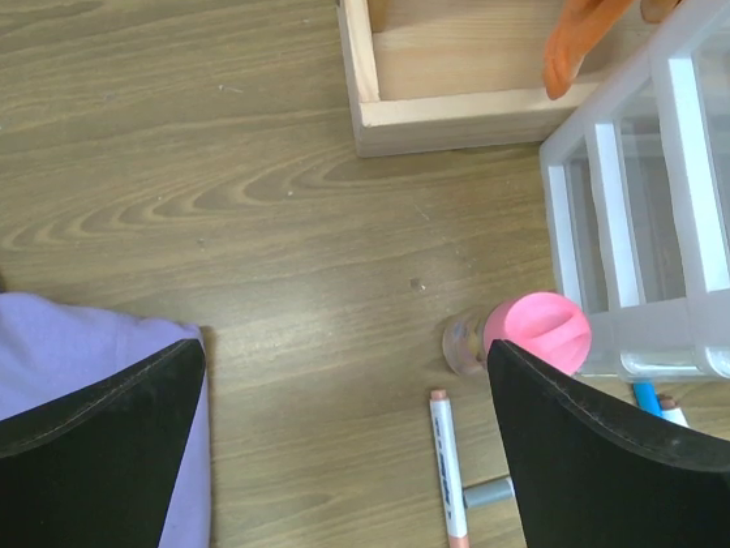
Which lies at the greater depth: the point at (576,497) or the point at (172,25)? The point at (172,25)
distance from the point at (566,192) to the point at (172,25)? 30.9 cm
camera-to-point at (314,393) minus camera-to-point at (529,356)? 21.3 cm
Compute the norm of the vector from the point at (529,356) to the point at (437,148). 26.6 cm
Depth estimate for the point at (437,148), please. 36.7 cm
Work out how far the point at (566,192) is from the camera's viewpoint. 35.5 cm
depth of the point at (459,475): 32.8 cm
